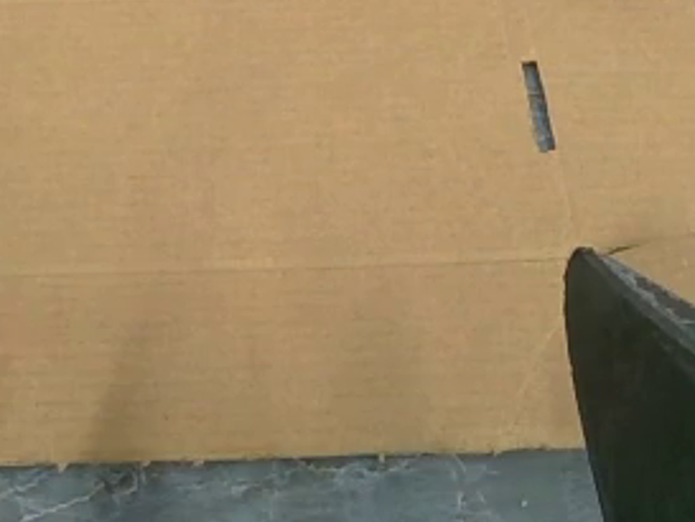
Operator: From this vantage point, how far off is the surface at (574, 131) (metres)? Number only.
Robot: 0.263
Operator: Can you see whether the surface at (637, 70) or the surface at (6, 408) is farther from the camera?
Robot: surface at (637, 70)
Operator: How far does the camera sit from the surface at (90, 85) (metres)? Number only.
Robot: 0.265
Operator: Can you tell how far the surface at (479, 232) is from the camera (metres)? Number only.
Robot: 0.248
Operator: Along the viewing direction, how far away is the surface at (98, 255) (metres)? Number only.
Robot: 0.241
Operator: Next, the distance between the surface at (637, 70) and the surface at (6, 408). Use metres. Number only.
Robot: 0.184
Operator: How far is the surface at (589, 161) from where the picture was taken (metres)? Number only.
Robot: 0.259
